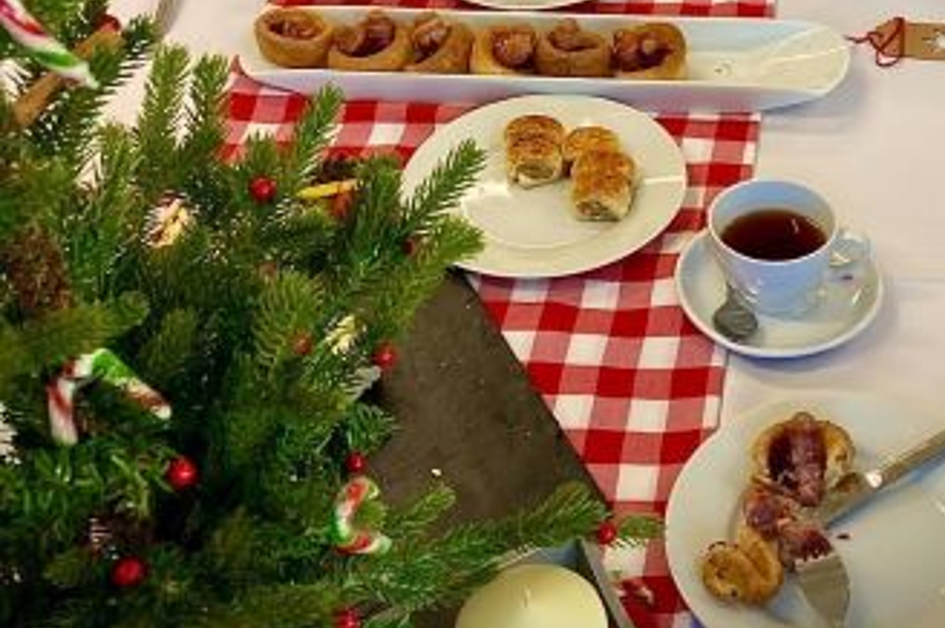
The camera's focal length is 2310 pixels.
Along its longest axis, how long is the plate with crumbs at (548, 205)? A rough figure will do.
=> 0.2 m.
If you measured the white plate at (698, 93) with a tape, what would you get along its longest side? A rough figure will do.
=> 0.4 m.
Say the depth of the white plate at (698, 93). A rough figure will do.
=> 1.7 m.
